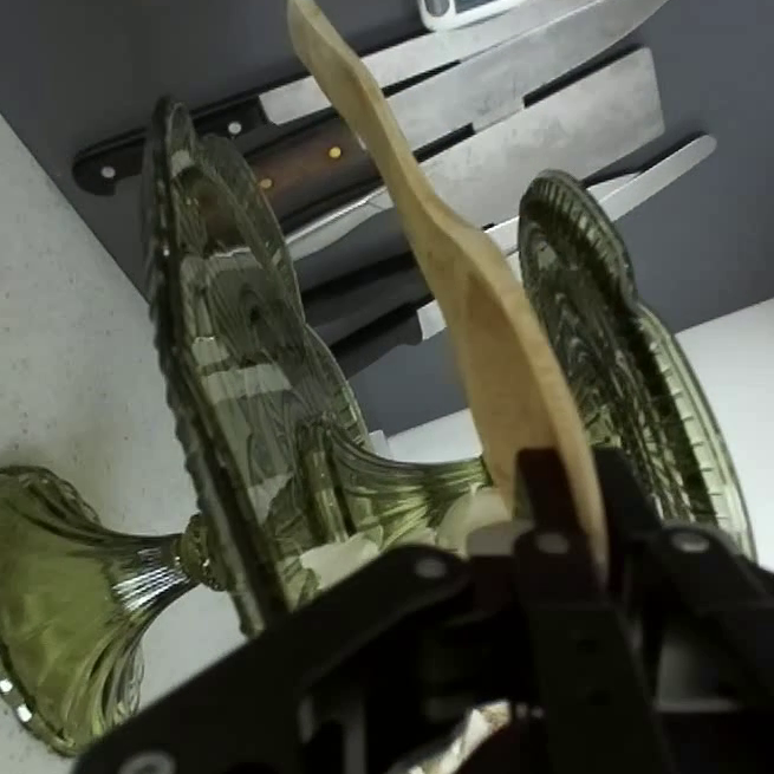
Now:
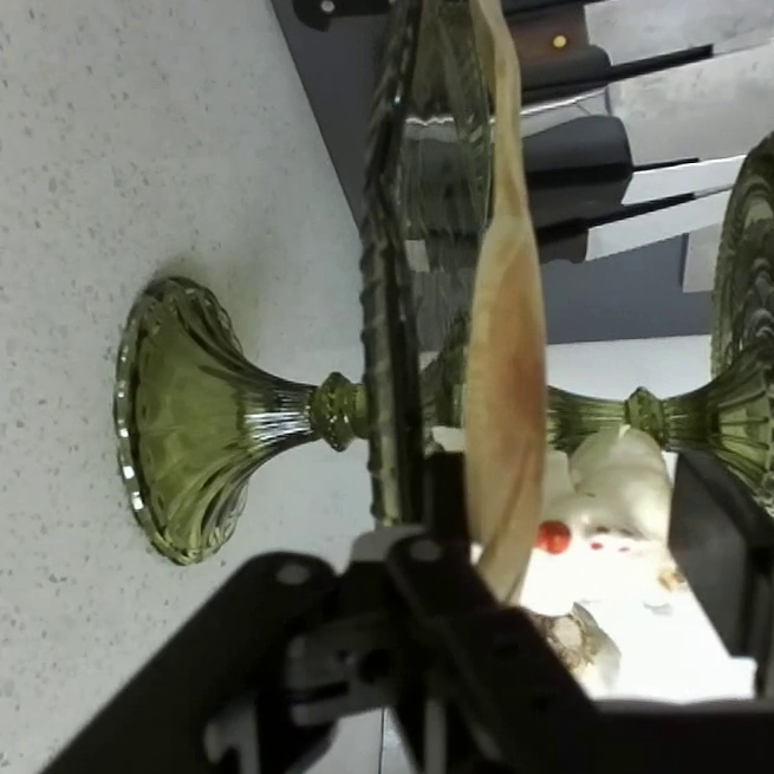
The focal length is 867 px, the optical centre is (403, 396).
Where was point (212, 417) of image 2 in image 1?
[83, 599]
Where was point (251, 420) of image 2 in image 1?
[123, 588]
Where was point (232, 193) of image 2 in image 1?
[55, 368]
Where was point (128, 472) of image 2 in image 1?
[5, 685]
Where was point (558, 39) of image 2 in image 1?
[333, 150]
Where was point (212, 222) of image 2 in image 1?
[41, 402]
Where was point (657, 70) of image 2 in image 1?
[431, 156]
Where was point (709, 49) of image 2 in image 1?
[470, 127]
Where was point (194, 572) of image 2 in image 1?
hidden
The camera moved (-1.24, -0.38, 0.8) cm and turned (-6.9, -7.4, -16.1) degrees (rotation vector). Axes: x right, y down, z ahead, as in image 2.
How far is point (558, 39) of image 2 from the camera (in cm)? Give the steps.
Match in image 1: (333, 150)
Lens distortion: small
With the camera's turn undone = (333, 150) rotated by (6.9, 7.4, 16.1) degrees = (533, 38)
Parallax in x = 533 - 558 = -25 px
Pixels from centre = 533 - 403 = 130 px
Depth = (focal length * move right - pixels from centre * move ahead) / parallax = (867 * (-1.24) - 130 * 0.8) / (-25) = (-1075.08 - 104) / (-25) = -1179.08 / (-25) = 47.2 cm
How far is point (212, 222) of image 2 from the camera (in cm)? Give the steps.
Match in image 1: (41, 402)
Lens distortion: small
With the camera's turn undone = (41, 402) rotated by (6.9, 7.4, 16.1) degrees = (188, 218)
Parallax in x = 188 - 212 = -24 px
Pixels from centre = 188 - 403 = -215 px
Depth = (focal length * move right - pixels from centre * move ahead) / parallax = (867 * (-1.24) - (-215) * 0.8) / (-24) = (-1075.08 - (-172)) / (-24) = -903.08 / (-24) = 37.6 cm
